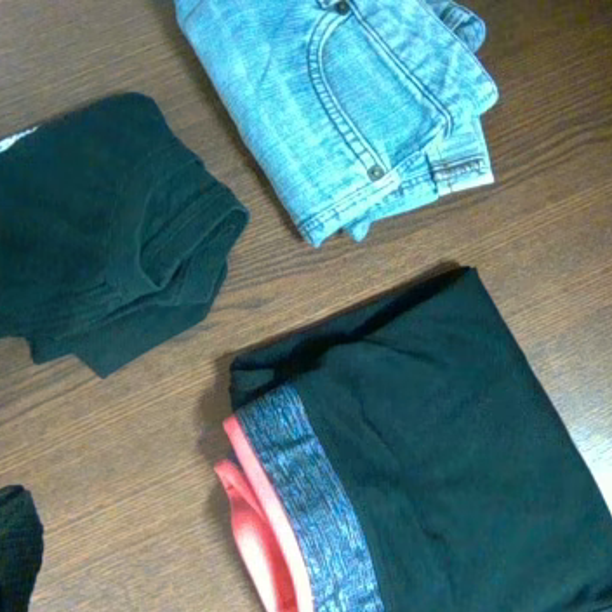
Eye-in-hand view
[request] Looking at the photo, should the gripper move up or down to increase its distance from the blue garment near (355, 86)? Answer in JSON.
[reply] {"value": "down"}
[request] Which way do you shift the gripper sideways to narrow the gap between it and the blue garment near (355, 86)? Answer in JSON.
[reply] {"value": "right"}
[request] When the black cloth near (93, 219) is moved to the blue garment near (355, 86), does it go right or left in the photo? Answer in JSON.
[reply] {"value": "right"}
